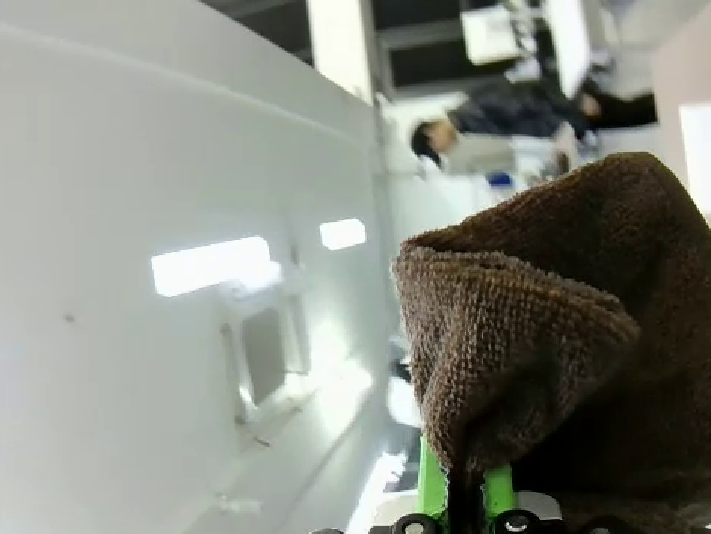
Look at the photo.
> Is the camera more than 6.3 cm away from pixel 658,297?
yes
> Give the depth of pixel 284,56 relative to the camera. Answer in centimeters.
~381.1 cm
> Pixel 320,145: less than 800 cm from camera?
yes
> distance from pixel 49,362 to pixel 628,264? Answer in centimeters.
~193.8 cm
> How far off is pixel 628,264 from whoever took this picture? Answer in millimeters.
~119 mm
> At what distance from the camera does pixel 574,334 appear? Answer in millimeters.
~103 mm
